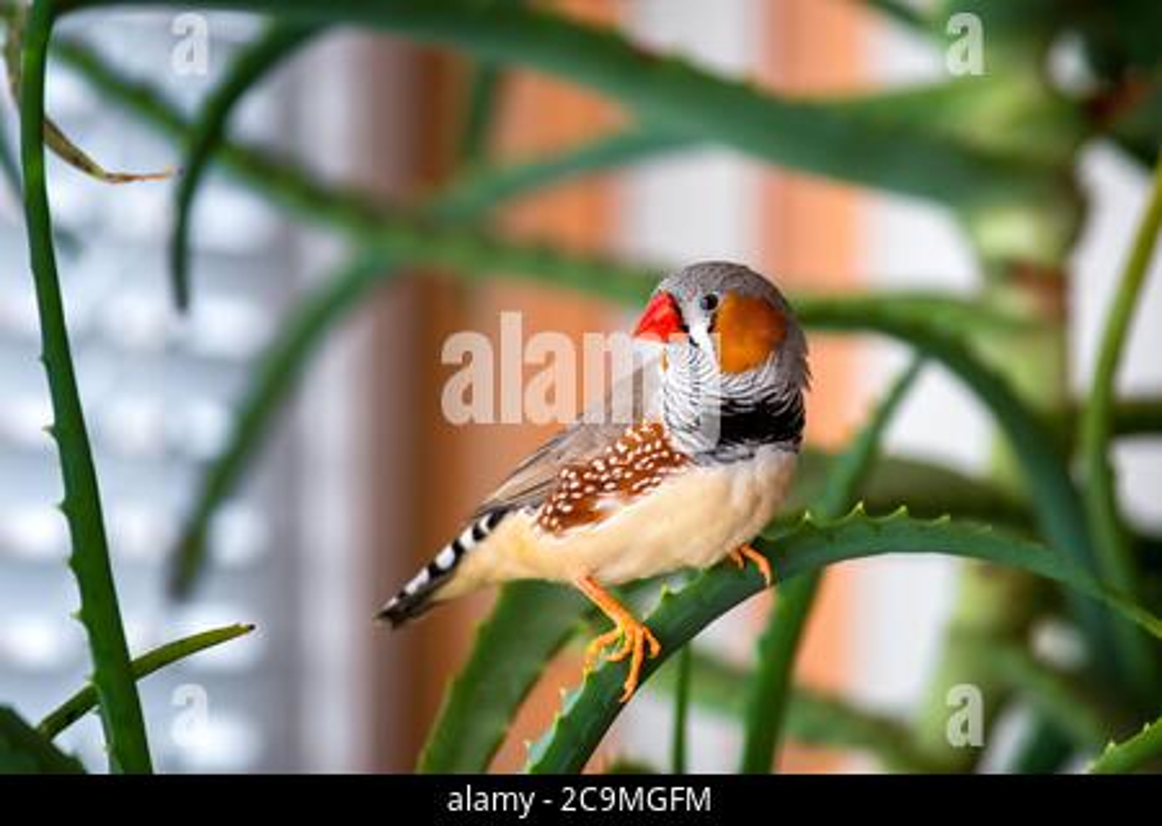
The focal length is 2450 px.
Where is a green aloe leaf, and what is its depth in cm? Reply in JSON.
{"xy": [806, 587], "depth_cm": 60.1}
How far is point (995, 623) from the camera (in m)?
0.792
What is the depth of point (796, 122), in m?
0.758
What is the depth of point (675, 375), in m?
0.520
